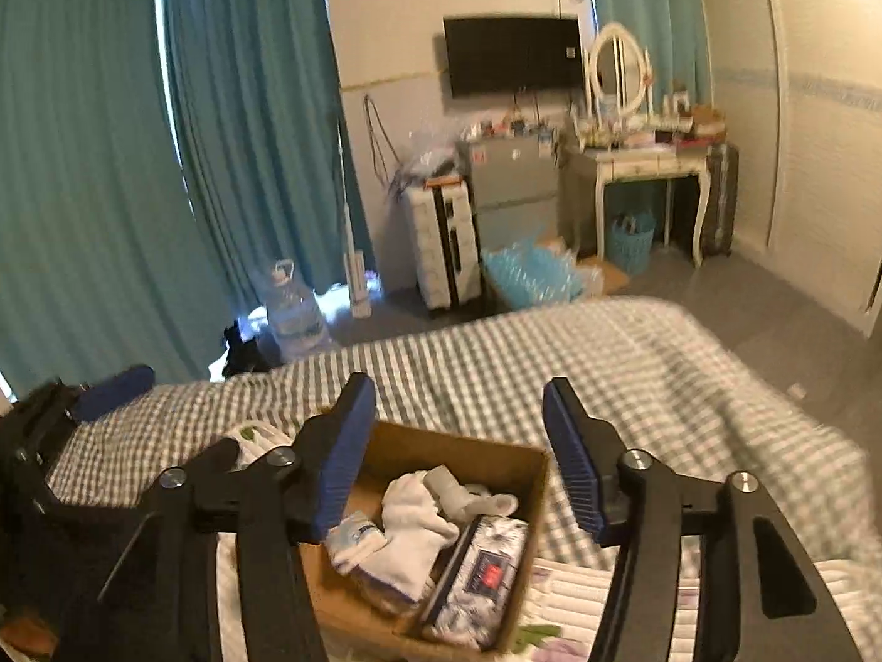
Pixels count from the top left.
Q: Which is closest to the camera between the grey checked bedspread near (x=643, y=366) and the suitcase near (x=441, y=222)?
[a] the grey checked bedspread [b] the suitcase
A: a
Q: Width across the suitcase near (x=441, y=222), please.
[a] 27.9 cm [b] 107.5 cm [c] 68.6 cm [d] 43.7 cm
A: a
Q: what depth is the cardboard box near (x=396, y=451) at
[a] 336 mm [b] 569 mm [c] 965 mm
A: a
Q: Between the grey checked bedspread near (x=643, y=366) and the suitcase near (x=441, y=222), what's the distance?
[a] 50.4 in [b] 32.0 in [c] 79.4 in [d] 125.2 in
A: a
